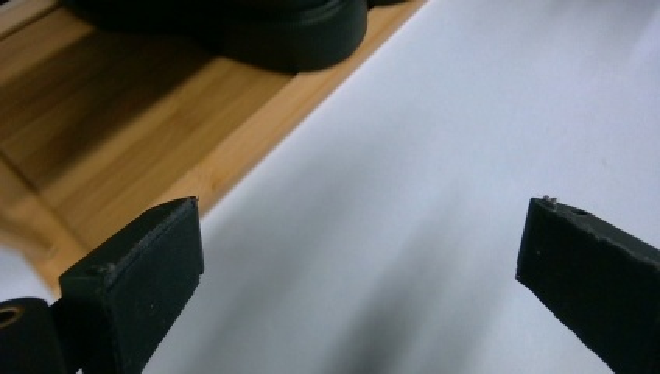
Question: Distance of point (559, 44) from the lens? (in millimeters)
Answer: around 224 millimeters

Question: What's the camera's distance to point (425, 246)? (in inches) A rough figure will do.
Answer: around 6 inches

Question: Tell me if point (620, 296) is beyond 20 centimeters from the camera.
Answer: no

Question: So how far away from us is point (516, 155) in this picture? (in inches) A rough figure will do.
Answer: around 7 inches

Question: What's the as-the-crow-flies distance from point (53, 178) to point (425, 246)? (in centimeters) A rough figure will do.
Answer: around 20 centimeters

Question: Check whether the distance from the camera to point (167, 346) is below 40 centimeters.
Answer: yes

